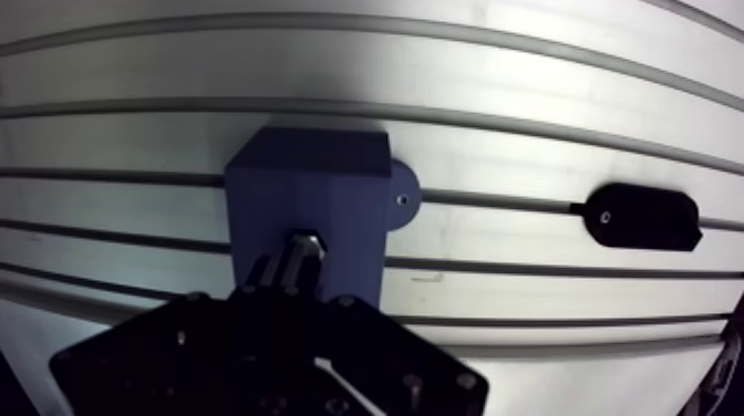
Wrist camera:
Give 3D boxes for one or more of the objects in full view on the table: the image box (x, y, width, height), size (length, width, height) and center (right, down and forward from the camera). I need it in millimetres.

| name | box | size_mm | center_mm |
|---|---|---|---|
| black plastic part | [578, 184, 124, 67] | [97, 39, 35] | [187, 6, 245] |

